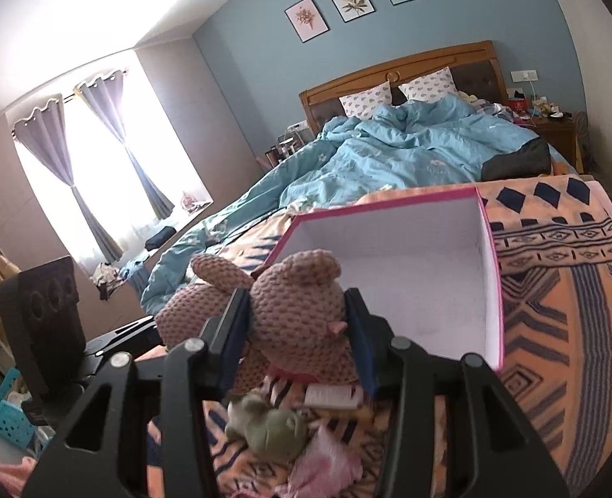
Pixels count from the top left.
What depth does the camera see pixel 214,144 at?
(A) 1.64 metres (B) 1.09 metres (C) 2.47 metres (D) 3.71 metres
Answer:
C
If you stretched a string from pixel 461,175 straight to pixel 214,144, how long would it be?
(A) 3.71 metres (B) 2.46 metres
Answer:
B
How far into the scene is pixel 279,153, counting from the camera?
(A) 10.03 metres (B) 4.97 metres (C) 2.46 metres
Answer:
C
